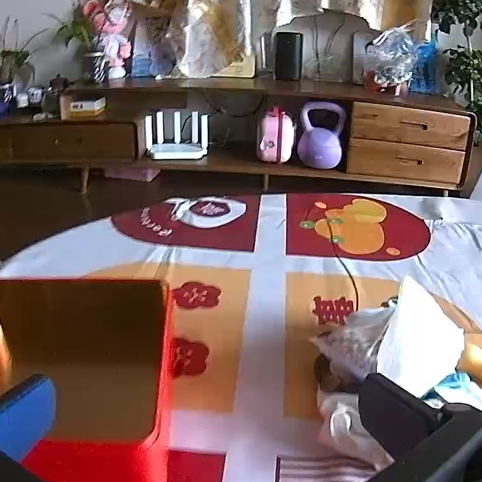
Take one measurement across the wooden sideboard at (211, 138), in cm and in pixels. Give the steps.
True span ≈ 37.4 cm
Edge pixels: (211, 171), (212, 79)
Apparent span = √((212 - 211)² + (171 - 79)²) = 92 px
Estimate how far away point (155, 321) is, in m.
0.42
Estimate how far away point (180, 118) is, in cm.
192.3
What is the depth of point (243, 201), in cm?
71.0
